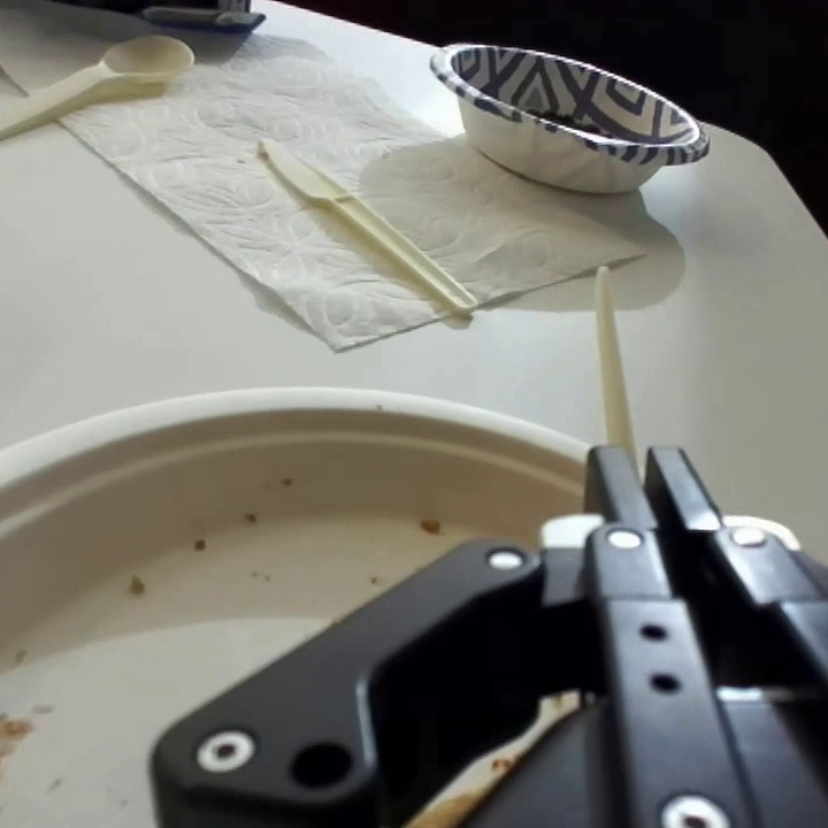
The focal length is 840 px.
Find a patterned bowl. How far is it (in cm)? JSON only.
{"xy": [531, 143], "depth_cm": 39.4}
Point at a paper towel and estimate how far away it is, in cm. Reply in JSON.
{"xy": [198, 173], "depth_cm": 33.2}
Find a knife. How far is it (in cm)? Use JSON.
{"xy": [383, 242], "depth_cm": 31.8}
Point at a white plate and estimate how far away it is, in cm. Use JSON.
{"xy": [244, 420], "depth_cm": 18.5}
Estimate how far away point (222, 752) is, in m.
0.085
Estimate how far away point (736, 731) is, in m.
0.088
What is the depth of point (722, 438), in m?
0.278
